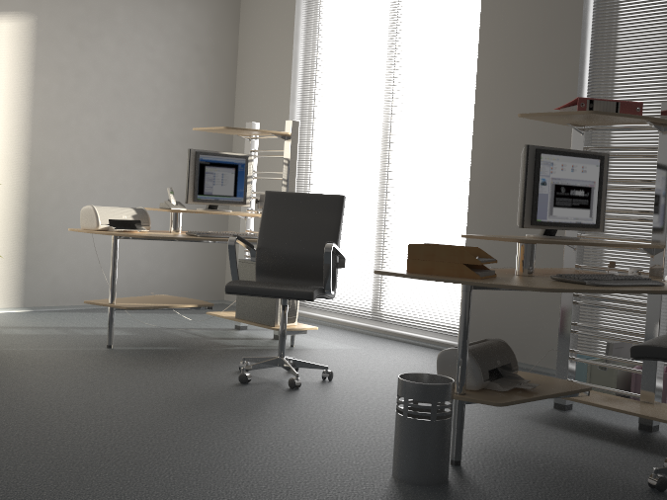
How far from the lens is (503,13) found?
5.89 metres

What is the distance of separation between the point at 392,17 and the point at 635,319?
3.05 metres

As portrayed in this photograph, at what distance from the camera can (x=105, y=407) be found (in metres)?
4.00

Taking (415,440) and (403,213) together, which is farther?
(403,213)

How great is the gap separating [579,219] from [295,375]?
1660mm

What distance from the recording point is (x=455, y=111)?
6261 millimetres

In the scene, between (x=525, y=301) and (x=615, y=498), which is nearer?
(x=615, y=498)

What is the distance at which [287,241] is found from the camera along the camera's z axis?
506 centimetres

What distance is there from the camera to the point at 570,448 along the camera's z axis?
3.83 meters

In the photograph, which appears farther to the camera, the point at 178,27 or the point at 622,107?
the point at 178,27

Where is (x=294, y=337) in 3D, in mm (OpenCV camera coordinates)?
(-264, 596, 5988)

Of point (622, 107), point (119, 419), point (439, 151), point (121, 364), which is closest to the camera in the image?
point (119, 419)

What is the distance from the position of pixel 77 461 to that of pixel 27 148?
4.20 metres

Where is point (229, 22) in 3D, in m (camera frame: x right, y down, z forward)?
(-0.95, -2.09, 7.99)

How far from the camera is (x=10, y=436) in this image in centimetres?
345

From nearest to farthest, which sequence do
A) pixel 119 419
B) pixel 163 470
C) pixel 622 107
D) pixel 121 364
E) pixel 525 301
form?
pixel 163 470, pixel 119 419, pixel 622 107, pixel 121 364, pixel 525 301

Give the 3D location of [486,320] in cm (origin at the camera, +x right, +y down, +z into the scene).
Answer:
(104, 48, 597)

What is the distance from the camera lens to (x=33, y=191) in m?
6.85

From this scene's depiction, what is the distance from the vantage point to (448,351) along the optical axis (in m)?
3.56

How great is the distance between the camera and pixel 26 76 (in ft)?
22.1

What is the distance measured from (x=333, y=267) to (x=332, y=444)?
1.52 metres

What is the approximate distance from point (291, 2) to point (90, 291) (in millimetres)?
2997

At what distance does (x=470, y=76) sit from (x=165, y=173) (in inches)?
114
